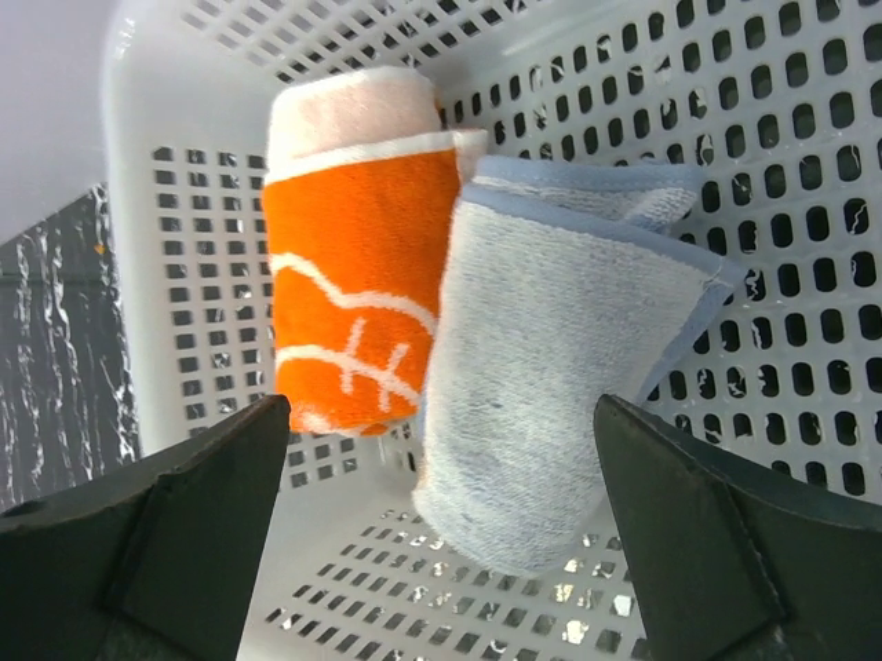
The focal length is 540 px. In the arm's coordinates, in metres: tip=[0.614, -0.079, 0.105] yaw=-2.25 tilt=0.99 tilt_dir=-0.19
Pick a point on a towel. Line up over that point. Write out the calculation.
Towel: pixel (571, 306)
Where the gripper would land: (486, 395)
Error right in the picture ≈ 0.027 m
Error up in the picture ≈ 0.027 m
Picture right, in the arm's axes = (cos(yaw), sin(yaw)) = (cos(-2.25), sin(-2.25)) = (-0.628, -0.778)
Picture up, in the arm's axes = (-sin(yaw), cos(yaw)) = (0.778, -0.628)
Move = error right · picture right + error up · picture up = 0.027 · (-0.628, -0.778) + 0.027 · (0.778, -0.628) = (0.004, -0.038) m
Goal = tip + move = (0.614, -0.079) + (0.004, -0.038) = (0.618, -0.117) m
Distance to move = √(0.004² + (-0.038)²) = 0.038 m
Lined up before the move (within 0.02 m)? 0.038 ≥ 0.02, so no
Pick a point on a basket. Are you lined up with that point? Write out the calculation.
Basket: pixel (761, 92)
Where the gripper would land: (486, 395)
Error right in the picture ≈ 0.069 m
Error up in the picture ≈ 0.097 m
Picture right, in the arm's axes = (cos(yaw), sin(yaw)) = (cos(-2.25), sin(-2.25)) = (-0.628, -0.778)
Picture up, in the arm's axes = (-sin(yaw), cos(yaw)) = (0.778, -0.628)
Move = error right · picture right + error up · picture up = 0.069 · (-0.628, -0.778) + 0.097 · (0.778, -0.628) = (0.032, -0.115) m
Goal = tip + move = (0.614, -0.079) + (0.032, -0.115) = (0.646, -0.194) m
Distance to move = √(0.032² + (-0.115)²) = 0.119 m
Lined up (within 0.02 m)? 0.119 ≥ 0.02, so no
